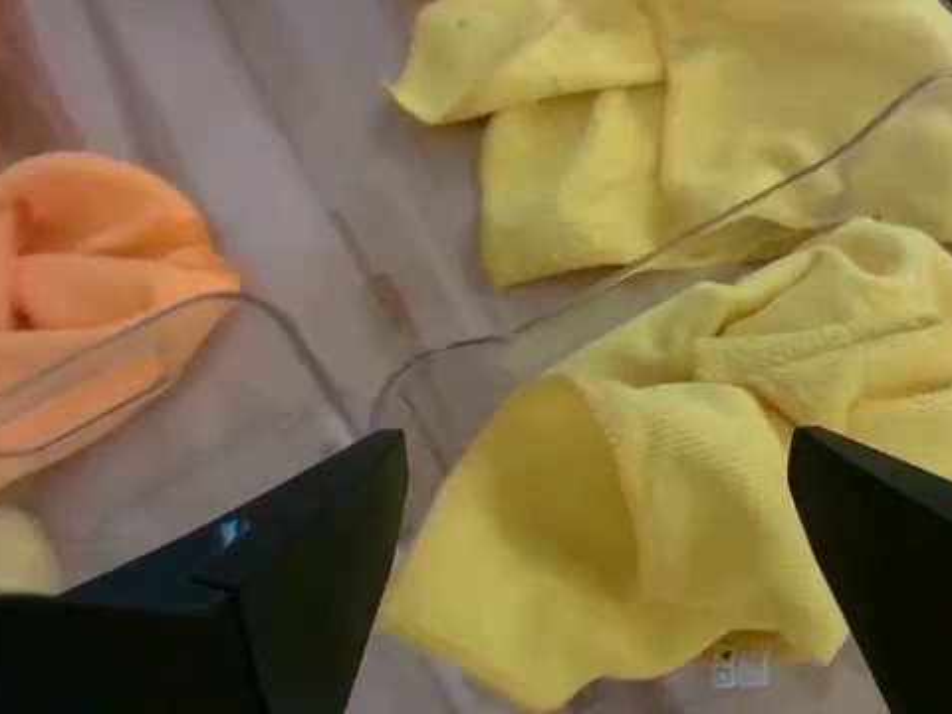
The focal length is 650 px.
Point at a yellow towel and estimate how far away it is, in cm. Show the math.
Position in the image: (611, 548)
Edges: (640, 315), (821, 661)
Apparent span = √((821 - 640)² + (661 - 315)²) = 390 px
Physical span ≈ 13.3 cm
Depth = focal length · physical span / apparent span = 650 · 13.3 / 390 = 22.2 cm
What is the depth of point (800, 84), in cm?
32.5
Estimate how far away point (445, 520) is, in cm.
19.0
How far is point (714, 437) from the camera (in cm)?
18.1
